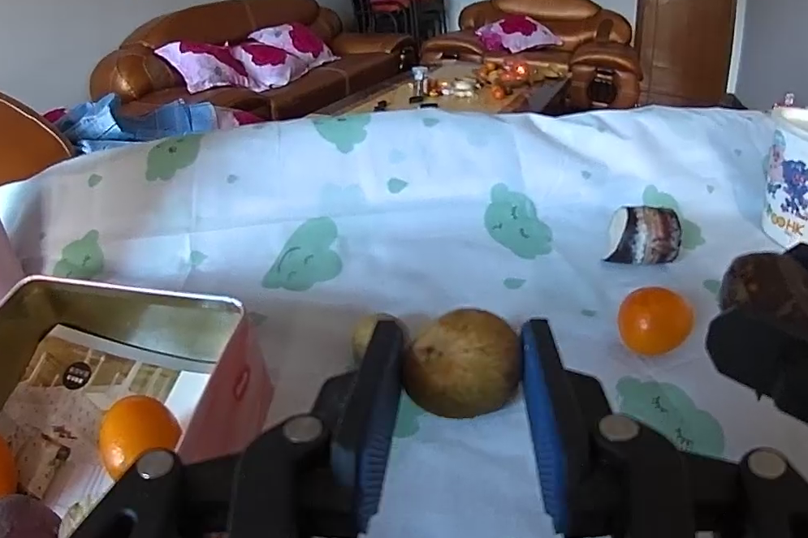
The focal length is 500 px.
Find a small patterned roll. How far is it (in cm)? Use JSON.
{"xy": [643, 234], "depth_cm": 29.0}
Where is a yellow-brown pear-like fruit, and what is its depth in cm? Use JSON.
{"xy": [464, 366], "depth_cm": 10.3}
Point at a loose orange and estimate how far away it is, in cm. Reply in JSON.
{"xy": [655, 321], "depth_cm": 22.2}
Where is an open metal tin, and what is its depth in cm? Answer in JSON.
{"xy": [136, 297], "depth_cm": 19.4}
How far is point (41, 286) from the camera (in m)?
0.192
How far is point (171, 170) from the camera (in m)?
0.316
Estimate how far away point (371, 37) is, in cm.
341.0
